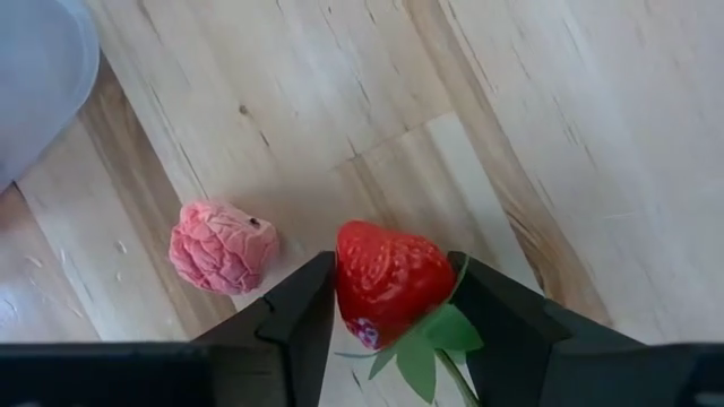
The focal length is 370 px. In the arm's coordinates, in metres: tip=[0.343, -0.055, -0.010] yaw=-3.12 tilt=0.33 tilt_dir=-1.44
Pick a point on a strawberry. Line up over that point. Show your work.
Strawberry: at (386, 282)
Spot straight below the gripper: (398, 270)
Error right in the image ≈ -0.004 m
Error up in the image ≈ 0.001 m
Image right, in the arm's axes = (cos(yaw), sin(yaw)) = (cos(-3.12), sin(-3.12)) = (-1.000, -0.022)
Image up, in the arm's axes = (-sin(yaw), cos(yaw)) = (0.022, -1.000)
Move = error right · image right + error up · image up = -0.004 · (-1.000, -0.022) + 0.001 · (0.022, -1.000) = (0.004, -0.001) m
Target = tip + move = (0.343, -0.055) + (0.004, -0.001) = (0.347, -0.056) m
Length of the move = √(0.004² + (-0.001)²) = 0.004 m
Already lined up (within 0.02 m)? 0.004 < 0.02, so yes
